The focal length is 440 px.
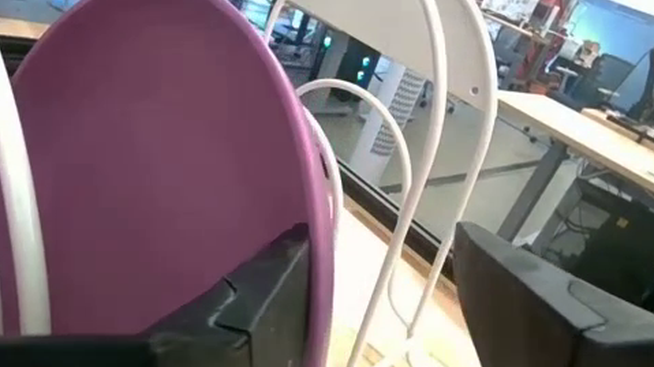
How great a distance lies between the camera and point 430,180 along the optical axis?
9.037 ft

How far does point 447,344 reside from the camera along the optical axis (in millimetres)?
330

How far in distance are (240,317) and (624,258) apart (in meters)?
2.251

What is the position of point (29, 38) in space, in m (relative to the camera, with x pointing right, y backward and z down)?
(-0.321, -0.492, -0.157)

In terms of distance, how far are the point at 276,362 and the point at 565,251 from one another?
2268 mm

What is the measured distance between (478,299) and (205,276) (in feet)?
0.299

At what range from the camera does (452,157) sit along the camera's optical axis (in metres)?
3.277

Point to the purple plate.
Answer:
[154,157]

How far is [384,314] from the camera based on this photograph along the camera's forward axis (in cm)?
33.6

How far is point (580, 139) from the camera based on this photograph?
151.8 centimetres

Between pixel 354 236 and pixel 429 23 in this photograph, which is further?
pixel 354 236

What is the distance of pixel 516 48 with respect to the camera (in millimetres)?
5065

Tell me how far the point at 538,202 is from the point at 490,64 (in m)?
1.984

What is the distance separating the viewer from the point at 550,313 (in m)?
0.063

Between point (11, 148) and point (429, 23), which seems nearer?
point (11, 148)

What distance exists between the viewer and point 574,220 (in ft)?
6.443

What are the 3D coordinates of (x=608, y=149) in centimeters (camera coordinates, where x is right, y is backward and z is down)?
(102.0, -153.2, -12.3)

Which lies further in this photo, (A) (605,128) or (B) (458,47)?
(A) (605,128)
